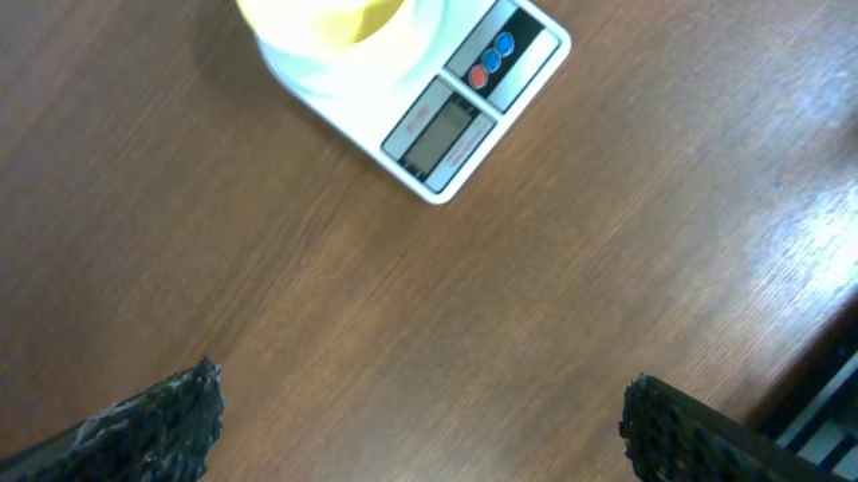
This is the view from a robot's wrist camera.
1. How much space is there between your fingertips and the scale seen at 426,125?
A) 492mm
B) 121mm
C) 244mm
C)
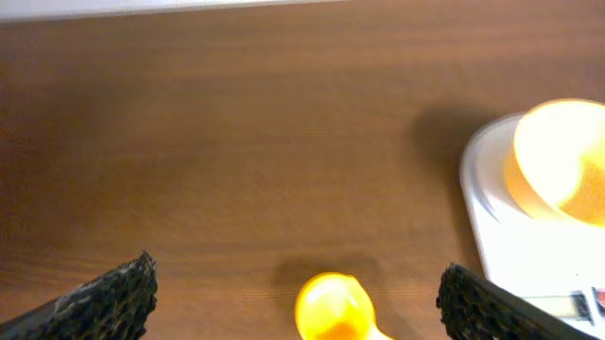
2. How much space is there between your fingertips and the yellow scoop seen at 335,308?
A) 209mm
B) 107mm
A)
